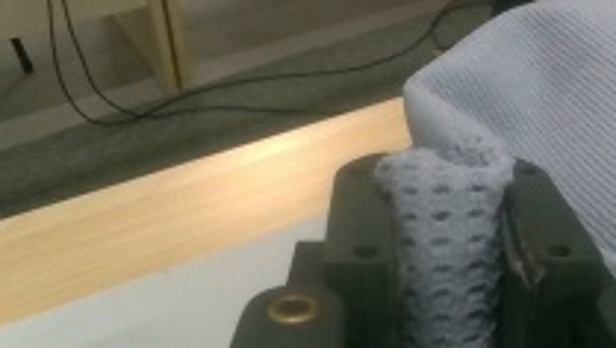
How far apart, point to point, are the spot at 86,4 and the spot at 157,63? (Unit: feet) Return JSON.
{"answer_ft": 0.9}

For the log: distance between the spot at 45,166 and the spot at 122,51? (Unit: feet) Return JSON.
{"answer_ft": 1.4}

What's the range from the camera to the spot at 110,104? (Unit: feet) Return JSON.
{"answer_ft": 5.1}

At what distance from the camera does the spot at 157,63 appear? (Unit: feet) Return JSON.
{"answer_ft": 5.1}

